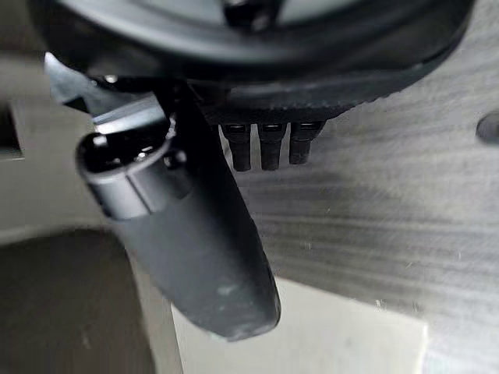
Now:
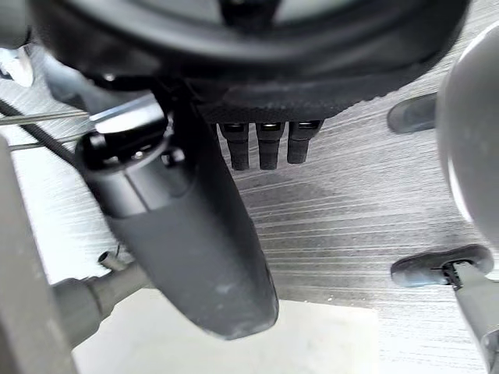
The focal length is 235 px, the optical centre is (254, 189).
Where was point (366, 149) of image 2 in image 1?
[444, 157]
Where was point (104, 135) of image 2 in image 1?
on the gripper
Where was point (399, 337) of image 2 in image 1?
[448, 355]
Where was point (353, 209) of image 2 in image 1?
[418, 219]
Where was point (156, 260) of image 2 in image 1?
on the gripper
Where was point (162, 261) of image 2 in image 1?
on the gripper
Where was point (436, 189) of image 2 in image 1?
out of view
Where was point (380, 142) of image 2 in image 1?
[462, 151]
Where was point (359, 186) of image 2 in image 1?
[429, 196]
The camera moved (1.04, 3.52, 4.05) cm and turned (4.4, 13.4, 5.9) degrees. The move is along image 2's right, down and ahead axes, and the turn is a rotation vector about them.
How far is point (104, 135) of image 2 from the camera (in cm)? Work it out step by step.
Same point in image 1: it moves with the camera, so can't triangulate
Depth by eye ≈ 5.5 cm
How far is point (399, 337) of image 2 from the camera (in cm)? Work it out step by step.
Same point in image 1: (448, 355)
Lens distortion: small
Corrected for the turn = (448, 355) rotated by (-4.4, -13.4, -5.9) degrees = (390, 339)
Parallax in x = 390 − 399 = -9 px, too small to triangulate
Depth by eye ≈ 63.4 cm
